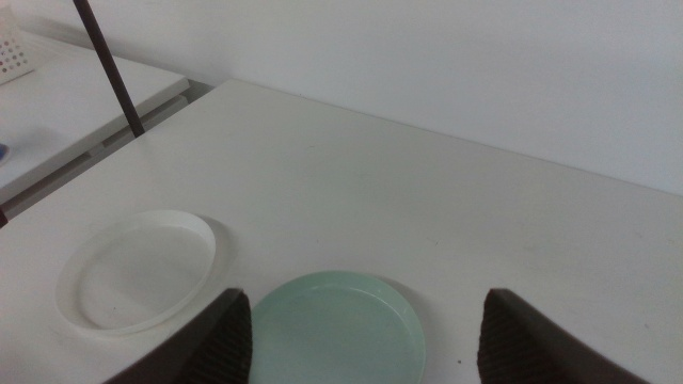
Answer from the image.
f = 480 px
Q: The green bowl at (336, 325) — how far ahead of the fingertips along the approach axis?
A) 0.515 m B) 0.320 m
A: B
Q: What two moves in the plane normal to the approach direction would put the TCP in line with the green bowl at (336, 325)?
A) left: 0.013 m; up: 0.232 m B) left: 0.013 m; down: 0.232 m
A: B
